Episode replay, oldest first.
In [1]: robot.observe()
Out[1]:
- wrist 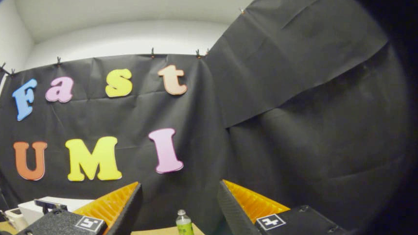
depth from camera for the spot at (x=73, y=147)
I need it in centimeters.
62.4 centimeters
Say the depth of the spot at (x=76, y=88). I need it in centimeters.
72.5 centimeters
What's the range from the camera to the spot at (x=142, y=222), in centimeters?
61.5 centimeters
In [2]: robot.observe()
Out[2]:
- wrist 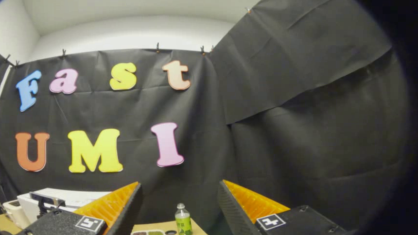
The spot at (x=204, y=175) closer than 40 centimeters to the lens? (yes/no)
No
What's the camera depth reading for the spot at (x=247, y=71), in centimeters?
86.6 centimeters
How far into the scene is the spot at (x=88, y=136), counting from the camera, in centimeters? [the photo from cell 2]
68.9 centimeters
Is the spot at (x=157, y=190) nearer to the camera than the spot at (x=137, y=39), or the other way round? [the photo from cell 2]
The spot at (x=157, y=190)
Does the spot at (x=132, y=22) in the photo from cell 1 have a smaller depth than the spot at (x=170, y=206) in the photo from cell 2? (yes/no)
No
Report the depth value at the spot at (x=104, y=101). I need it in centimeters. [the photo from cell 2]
78.8 centimeters
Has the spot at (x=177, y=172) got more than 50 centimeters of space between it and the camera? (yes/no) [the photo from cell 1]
Yes
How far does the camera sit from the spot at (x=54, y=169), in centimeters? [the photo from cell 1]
50.9 centimeters
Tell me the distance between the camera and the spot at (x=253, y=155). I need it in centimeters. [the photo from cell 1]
81.8 centimeters
